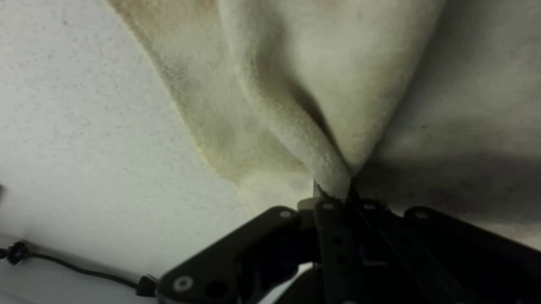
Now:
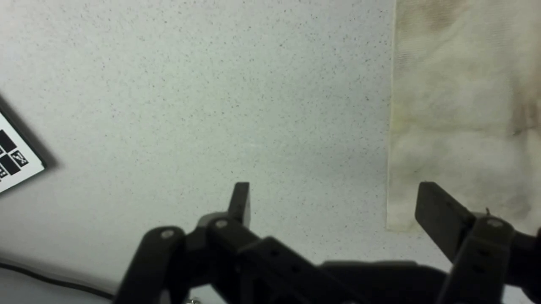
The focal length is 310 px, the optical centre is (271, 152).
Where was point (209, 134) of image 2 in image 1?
[88, 158]
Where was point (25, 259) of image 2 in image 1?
[54, 248]
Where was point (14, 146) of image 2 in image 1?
out of view
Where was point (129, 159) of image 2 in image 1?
[44, 183]
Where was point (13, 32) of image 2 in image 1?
out of view
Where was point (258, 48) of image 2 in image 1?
[39, 37]
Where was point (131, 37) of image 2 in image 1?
out of view
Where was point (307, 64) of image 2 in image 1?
[123, 53]
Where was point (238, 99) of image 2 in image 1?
[81, 116]
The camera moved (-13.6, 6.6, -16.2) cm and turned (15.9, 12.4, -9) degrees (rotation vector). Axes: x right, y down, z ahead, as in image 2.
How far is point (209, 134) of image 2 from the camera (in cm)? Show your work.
Match in image 1: (88, 158)
Lens distortion: small
With the camera's turn undone = (88, 158) rotated by (-15.9, -12.4, 9) degrees = (-33, 214)
Parallax in x = -33 - 209 = -242 px
Pixels from centre = -33 - 271 = -304 px
Depth = (focal length * move right - pixels from centre * move ahead) / parallax = (310 * (-13.6) - (-304) * (-16.2)) / (-242) = (-4216 - 4924.8) / (-242) = -9140.8 / (-242) = 37.8 cm
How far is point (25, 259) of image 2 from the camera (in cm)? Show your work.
Match in image 1: (54, 248)
Lens distortion: small
With the camera's turn undone = (54, 248) rotated by (-15.9, -12.4, 9) degrees = (-138, 334)
Parallax in x = -138 - 25 = -163 px
Pixels from centre = -138 - 271 = -409 px
Depth = (focal length * move right - pixels from centre * move ahead) / parallax = (310 * (-13.6) - (-409) * (-16.2)) / (-163) = (-4216 - 6625.8) / (-163) = -10841.8 / (-163) = 66.5 cm
